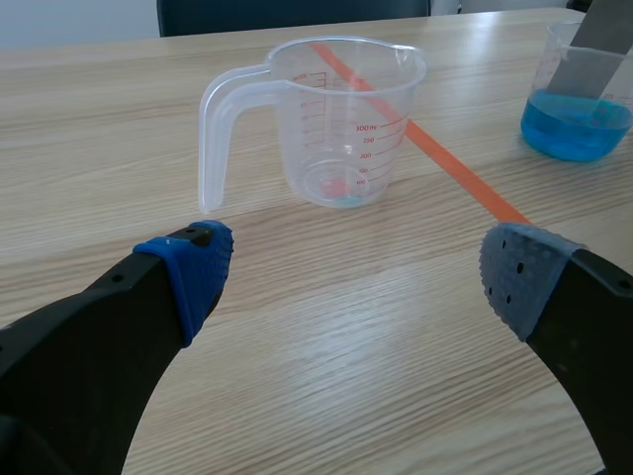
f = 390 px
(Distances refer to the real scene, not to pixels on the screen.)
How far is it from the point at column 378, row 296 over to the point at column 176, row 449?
Approx. 0.119 m.

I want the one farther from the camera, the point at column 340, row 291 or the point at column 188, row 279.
The point at column 340, row 291.

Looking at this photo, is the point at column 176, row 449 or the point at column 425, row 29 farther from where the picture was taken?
The point at column 425, row 29.

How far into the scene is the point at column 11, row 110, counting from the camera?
Approx. 0.347 m.

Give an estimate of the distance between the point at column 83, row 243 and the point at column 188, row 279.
Approx. 0.170 m.

